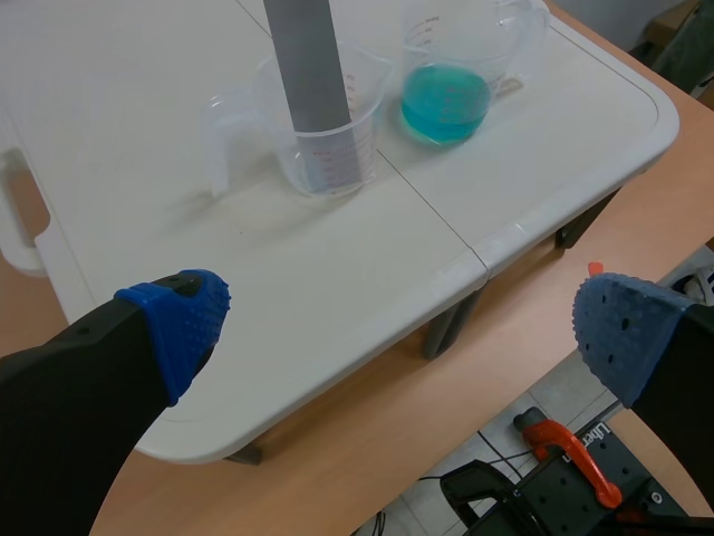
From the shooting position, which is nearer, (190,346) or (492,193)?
(190,346)

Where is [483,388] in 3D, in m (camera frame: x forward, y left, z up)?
(0.527, -0.148, -0.134)

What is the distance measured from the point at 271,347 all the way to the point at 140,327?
22.9 centimetres

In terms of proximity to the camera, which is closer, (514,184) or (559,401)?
(514,184)

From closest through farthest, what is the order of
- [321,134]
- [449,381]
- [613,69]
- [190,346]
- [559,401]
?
[190,346]
[321,134]
[613,69]
[449,381]
[559,401]

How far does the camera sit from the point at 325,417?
503 millimetres

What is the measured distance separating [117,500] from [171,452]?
25.8 centimetres

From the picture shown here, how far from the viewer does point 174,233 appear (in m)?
0.34

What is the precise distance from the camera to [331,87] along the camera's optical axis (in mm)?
323

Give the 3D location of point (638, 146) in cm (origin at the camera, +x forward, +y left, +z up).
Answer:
(39.0, -25.0, 11.6)

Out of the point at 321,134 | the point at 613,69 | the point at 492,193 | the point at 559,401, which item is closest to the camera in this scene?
the point at 321,134

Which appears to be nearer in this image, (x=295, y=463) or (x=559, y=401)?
(x=295, y=463)

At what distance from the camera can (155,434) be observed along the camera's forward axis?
275 millimetres

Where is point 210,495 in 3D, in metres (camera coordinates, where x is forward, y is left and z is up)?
(0.460, 0.159, -0.232)

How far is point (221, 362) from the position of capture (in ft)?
0.98

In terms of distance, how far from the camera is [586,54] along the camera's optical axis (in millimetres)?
446

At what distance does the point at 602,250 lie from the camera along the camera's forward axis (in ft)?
2.02

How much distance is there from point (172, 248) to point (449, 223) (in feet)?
0.71

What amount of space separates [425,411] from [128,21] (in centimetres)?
54.2

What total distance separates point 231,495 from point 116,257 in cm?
28.2

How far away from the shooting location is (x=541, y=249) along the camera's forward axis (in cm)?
61.0

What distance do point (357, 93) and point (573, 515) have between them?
446mm

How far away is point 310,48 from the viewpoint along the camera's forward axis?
1.013 feet
